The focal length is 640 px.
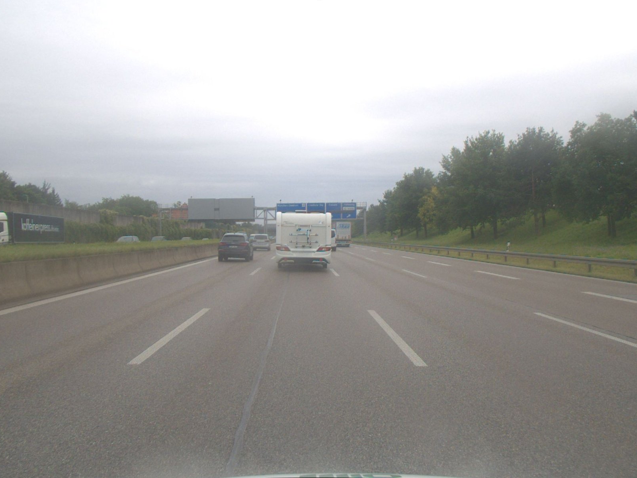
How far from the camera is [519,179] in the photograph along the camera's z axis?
7419 cm

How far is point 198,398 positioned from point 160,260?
24.0 meters

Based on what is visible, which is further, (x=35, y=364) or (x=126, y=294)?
(x=126, y=294)

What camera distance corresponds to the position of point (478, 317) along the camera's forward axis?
1254cm

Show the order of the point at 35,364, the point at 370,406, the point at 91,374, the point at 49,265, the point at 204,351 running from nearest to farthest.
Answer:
the point at 370,406 < the point at 91,374 < the point at 35,364 < the point at 204,351 < the point at 49,265

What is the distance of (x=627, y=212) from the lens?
155 feet

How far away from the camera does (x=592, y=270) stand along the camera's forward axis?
29.0m

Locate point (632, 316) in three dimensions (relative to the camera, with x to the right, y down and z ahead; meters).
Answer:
(6.41, 1.51, 13.16)

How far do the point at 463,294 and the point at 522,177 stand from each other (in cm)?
5908

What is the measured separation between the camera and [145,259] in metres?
26.7

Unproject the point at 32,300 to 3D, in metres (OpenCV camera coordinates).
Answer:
(-6.55, 1.35, 14.70)

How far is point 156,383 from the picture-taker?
6752mm

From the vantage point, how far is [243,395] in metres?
6.31

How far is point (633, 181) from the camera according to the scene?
149 feet

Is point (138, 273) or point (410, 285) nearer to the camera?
point (410, 285)

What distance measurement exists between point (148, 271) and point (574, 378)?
2165 cm

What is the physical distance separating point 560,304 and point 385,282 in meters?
7.69

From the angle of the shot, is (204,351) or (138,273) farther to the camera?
(138,273)

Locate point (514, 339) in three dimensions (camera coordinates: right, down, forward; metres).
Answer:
(3.02, 1.48, 9.91)

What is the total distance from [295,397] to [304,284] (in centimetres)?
1468

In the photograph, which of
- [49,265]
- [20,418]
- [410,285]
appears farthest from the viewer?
[410,285]

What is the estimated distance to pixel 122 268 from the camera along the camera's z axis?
75.5 feet

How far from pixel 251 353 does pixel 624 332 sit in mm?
6600
